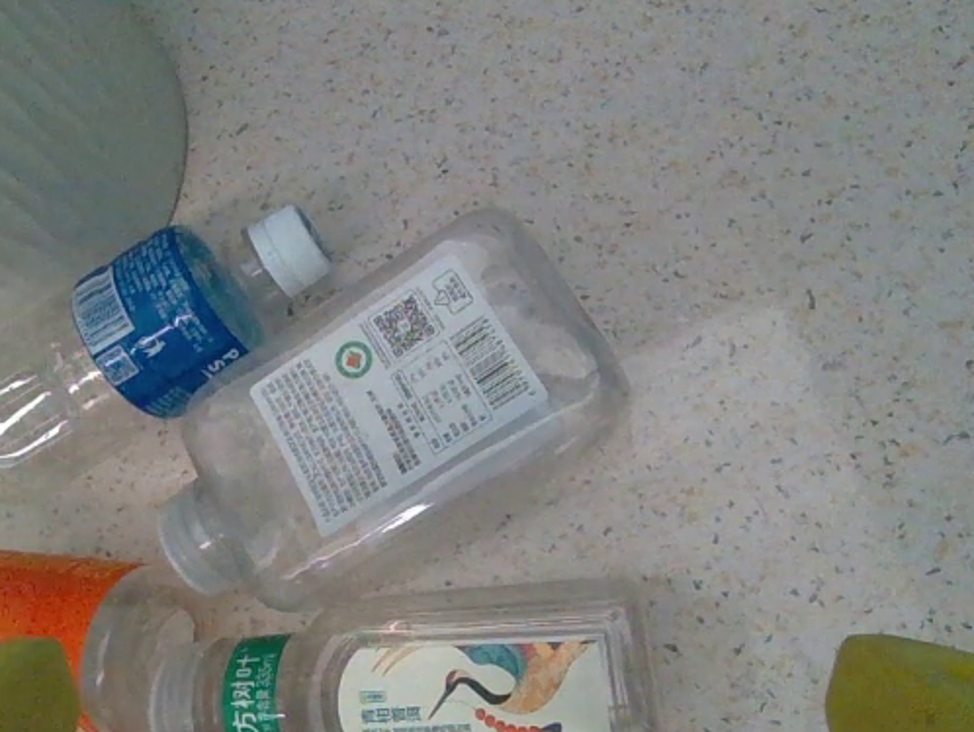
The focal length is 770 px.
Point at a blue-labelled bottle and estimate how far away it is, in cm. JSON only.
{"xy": [40, 402], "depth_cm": 27.4}
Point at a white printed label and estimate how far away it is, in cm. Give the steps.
Pixel: (401, 388)
Opposite edges: (287, 459), (499, 323)
Apparent size = √((499 - 287)² + (459 - 323)²) = 252 px
Physical size ≈ 8.2 cm
Depth = focal length × physical size / apparent size = 770 × 8.2 / 252 = 25.1 cm
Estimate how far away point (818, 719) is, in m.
0.241
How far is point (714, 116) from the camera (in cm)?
29.8
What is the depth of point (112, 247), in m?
0.320
